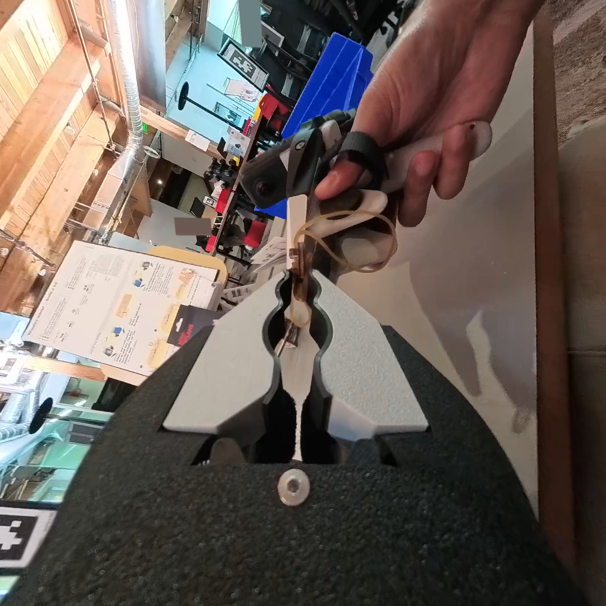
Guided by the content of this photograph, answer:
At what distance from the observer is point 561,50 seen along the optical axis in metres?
0.90

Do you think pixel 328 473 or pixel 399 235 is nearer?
pixel 328 473

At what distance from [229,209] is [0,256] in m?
3.68

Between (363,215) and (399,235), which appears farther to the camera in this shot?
(399,235)

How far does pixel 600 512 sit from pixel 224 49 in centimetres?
227.6

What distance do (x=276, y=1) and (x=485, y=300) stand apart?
7.463 ft

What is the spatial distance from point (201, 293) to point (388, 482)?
25.72 inches

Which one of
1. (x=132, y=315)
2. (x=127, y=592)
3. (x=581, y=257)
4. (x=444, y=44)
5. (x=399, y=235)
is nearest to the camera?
(x=127, y=592)

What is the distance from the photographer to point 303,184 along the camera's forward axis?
6.59 inches

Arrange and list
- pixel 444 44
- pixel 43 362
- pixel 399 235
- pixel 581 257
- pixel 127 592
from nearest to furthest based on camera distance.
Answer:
pixel 127 592 → pixel 444 44 → pixel 581 257 → pixel 399 235 → pixel 43 362

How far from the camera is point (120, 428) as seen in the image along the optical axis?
0.206 ft

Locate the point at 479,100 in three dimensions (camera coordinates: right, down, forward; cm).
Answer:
(10.5, -12.1, 16.0)

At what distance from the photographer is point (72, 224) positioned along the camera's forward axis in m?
4.84

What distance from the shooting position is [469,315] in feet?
0.60

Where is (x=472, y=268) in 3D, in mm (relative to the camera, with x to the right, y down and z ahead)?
(122, -25, 194)

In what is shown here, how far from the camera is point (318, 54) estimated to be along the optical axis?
306.6 centimetres

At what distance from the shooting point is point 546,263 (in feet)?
0.52

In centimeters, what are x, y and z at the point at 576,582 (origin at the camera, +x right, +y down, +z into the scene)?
(12.7, 13.0, 12.6)

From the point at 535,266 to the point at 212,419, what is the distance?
0.19 metres

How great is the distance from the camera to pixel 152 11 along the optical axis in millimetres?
3609

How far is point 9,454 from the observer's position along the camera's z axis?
388.6 cm

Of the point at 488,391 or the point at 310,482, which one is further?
the point at 488,391

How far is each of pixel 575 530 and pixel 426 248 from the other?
193mm
